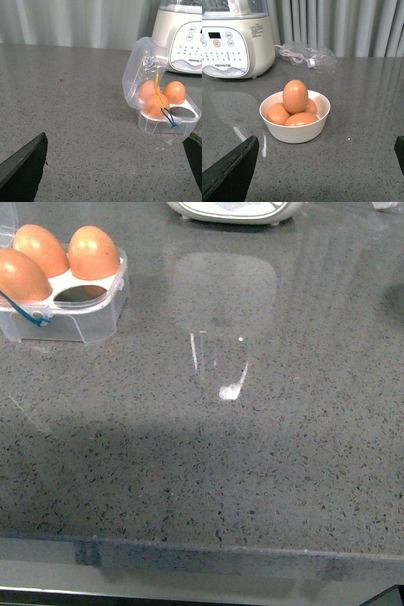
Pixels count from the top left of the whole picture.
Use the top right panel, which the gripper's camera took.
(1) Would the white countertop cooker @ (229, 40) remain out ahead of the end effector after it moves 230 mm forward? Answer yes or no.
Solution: yes
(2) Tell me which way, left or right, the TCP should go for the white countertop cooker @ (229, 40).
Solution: left
